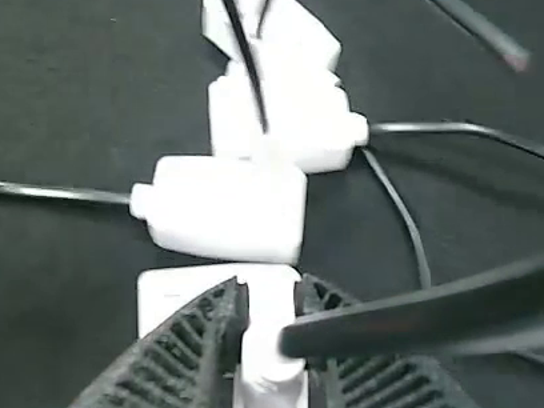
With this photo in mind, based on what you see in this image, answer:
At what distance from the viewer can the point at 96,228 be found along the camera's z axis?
0.211m

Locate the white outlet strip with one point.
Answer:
[171,292]

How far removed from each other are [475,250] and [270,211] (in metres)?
0.081

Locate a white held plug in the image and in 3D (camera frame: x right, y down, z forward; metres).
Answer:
[268,400], at (-0.001, 0.038, 0.118)

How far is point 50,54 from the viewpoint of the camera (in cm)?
24.4

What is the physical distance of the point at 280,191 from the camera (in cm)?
18.8

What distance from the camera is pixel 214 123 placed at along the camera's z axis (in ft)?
0.725

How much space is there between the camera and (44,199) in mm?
215

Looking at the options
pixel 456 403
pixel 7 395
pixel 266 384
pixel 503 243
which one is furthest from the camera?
pixel 503 243

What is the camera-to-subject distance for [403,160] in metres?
0.232

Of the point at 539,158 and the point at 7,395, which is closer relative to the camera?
the point at 7,395

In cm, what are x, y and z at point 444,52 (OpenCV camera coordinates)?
(7.5, -6.6, 26.0)

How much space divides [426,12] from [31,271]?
0.637 feet

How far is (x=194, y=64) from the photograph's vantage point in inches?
9.71

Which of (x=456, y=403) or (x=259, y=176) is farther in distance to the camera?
(x=259, y=176)

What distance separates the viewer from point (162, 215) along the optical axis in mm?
199

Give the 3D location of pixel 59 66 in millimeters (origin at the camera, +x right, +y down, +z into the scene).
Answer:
(-81, -53, 242)

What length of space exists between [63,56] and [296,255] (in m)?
0.123

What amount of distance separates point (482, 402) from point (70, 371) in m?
0.130
